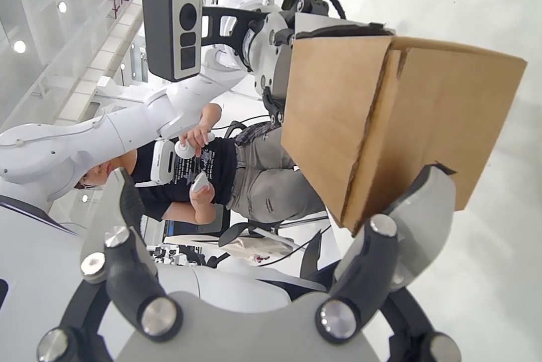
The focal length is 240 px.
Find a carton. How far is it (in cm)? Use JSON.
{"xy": [396, 114], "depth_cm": 8.5}
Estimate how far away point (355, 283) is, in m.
0.06
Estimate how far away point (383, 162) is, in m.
0.09
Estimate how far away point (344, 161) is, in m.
0.11
